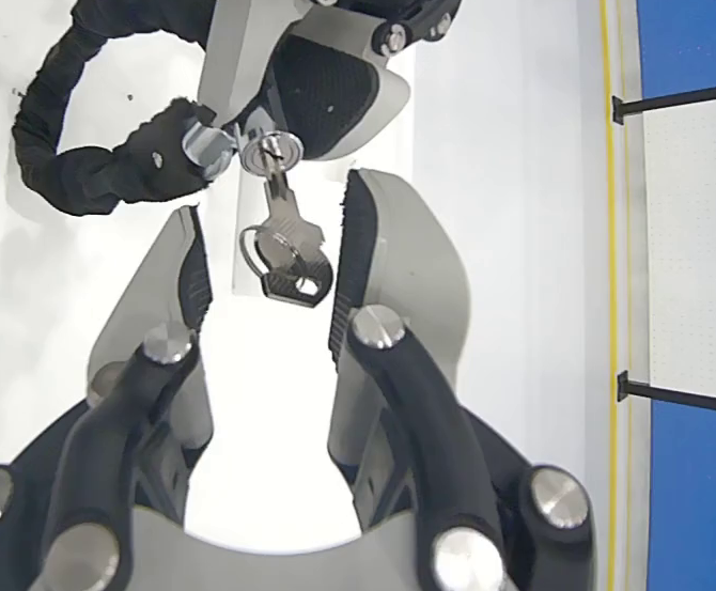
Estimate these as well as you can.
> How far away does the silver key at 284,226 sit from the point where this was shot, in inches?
around 5.0 in
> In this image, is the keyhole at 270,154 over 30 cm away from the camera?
no
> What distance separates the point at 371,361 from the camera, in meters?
around 0.084 m
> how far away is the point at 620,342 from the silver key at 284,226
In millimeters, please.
around 3082 mm
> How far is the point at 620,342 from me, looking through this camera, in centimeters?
around 287.0 cm
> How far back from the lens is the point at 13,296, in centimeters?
around 34.3 cm
